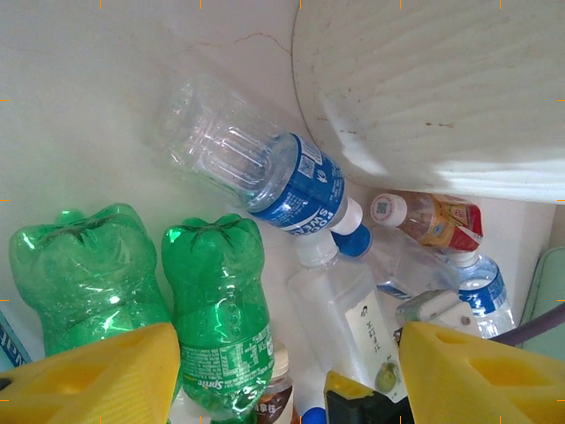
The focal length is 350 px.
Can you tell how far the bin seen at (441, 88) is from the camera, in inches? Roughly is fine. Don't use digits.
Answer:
Seven inches.
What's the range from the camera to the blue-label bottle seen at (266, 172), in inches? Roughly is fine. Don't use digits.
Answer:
Nine inches.
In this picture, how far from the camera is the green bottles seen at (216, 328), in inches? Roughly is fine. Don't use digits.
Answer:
Eight inches.
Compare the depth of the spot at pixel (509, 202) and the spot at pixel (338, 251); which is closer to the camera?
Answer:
The spot at pixel (338, 251).
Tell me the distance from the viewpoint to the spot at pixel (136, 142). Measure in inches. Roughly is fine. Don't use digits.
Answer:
Nine inches.
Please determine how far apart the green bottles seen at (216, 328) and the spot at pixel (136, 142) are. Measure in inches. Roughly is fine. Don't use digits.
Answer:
Five inches.
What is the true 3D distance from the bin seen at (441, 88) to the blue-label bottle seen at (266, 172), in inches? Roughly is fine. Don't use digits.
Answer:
Four inches.
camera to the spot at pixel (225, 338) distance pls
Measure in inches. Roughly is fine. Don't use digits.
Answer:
Eight inches.
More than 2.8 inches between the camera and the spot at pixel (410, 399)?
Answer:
Yes.
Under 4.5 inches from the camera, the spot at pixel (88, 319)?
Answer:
No.
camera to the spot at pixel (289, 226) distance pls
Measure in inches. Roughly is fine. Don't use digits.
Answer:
Nine inches.
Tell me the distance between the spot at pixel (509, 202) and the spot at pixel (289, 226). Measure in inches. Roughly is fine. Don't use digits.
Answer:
Nineteen inches.
